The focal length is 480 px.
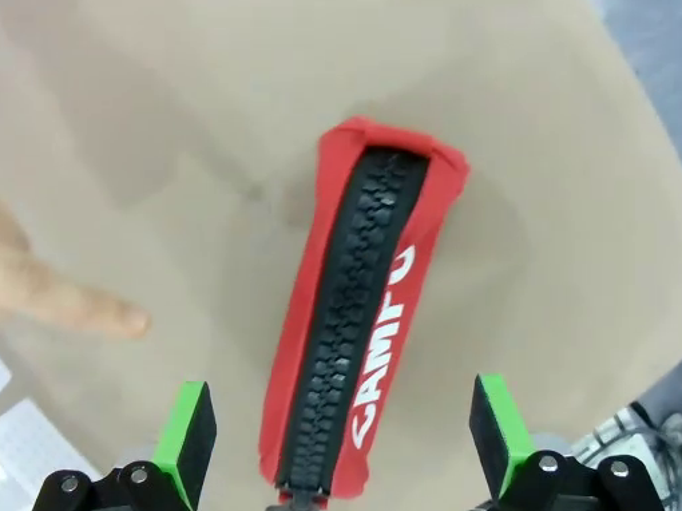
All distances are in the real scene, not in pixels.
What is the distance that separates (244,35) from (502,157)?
16.7 cm

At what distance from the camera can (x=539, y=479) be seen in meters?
0.089

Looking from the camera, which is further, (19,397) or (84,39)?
(19,397)

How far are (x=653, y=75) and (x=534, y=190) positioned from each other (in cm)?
113.9

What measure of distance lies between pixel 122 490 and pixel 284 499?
0.628 feet

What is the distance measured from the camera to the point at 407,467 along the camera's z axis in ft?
1.089

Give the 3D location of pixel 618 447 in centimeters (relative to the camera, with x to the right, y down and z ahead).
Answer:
(31.8, 22.0, 46.3)

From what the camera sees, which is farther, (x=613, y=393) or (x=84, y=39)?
(x=613, y=393)

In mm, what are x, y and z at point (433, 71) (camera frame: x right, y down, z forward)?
(53, -105, 261)

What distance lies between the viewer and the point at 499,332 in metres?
0.301

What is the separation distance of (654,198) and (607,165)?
4.4 centimetres

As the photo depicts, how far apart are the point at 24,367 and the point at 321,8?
347 mm

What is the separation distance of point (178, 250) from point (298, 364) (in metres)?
0.133

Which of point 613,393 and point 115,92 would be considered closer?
point 115,92

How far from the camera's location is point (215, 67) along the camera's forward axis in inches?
10.46

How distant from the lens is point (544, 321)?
297 mm

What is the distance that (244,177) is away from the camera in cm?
28.2

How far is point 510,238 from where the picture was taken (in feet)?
0.931

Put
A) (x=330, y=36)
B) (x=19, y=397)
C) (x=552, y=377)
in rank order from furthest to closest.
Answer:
(x=19, y=397) → (x=552, y=377) → (x=330, y=36)

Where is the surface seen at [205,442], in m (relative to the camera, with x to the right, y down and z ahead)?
(-0.037, 0.051, 0.124)

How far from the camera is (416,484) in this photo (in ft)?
1.104

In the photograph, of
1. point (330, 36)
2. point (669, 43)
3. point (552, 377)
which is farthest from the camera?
point (669, 43)

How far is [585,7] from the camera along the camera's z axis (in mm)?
243
